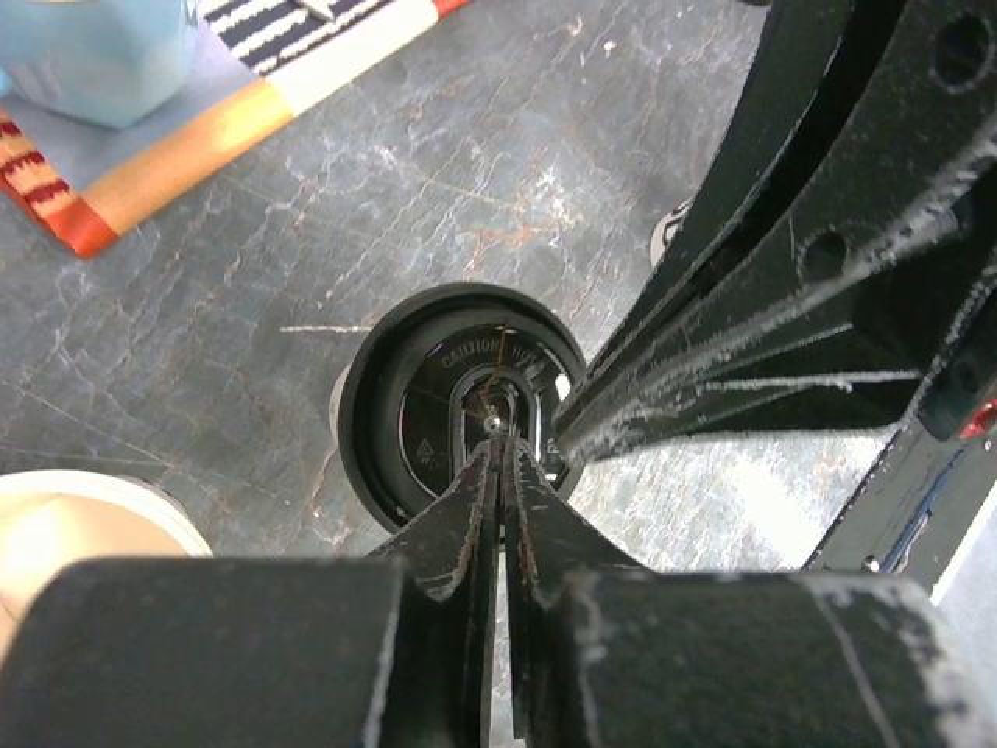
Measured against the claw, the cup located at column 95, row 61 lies left.
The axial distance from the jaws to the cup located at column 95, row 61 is 5in.
